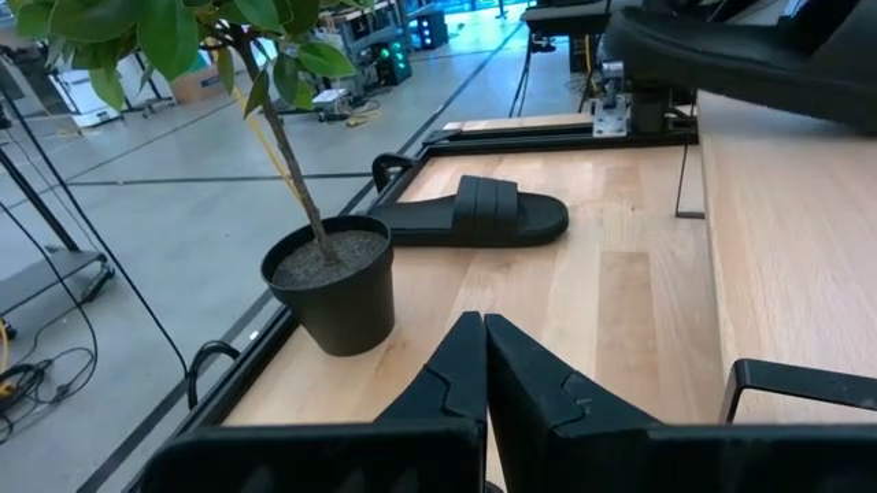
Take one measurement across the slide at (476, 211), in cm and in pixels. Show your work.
Actual size ≈ 26.0 cm
Edge pixels: (367, 211), (567, 211)
Size in pixels = 567 - 367 = 200 px
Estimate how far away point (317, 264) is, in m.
0.41
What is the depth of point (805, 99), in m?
0.32
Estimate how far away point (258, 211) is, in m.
2.81
